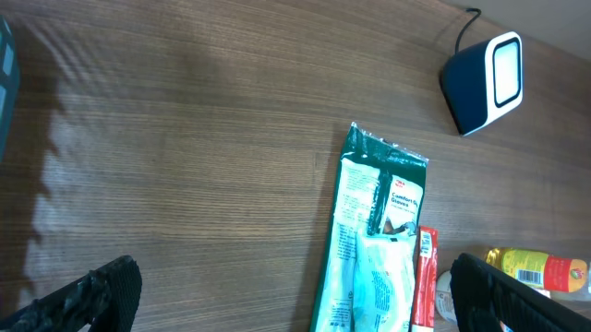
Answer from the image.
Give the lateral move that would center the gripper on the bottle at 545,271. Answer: right 12.3 inches
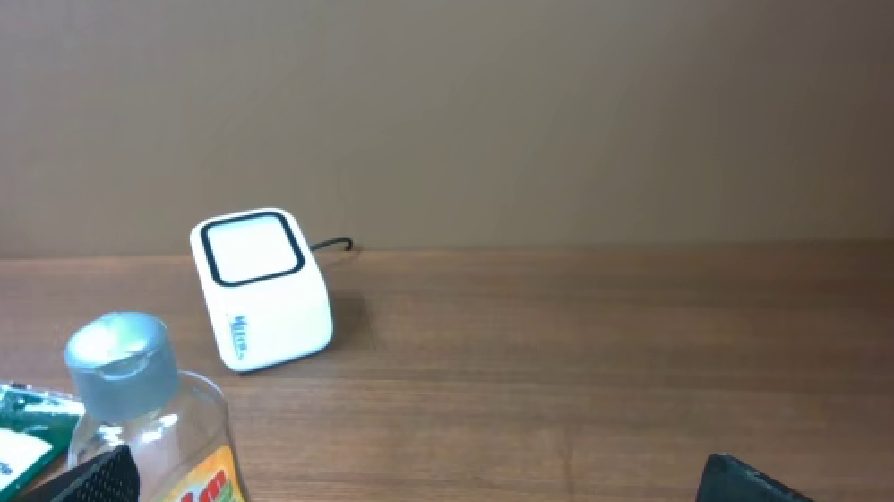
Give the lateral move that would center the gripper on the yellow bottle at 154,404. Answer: left 3.4 inches
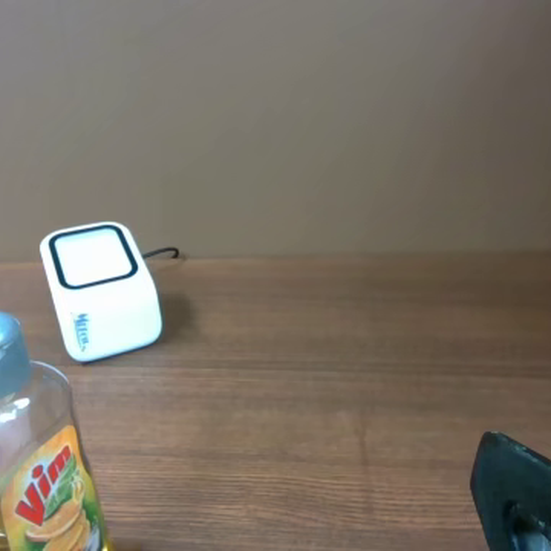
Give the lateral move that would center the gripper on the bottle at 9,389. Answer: left 3.4 inches
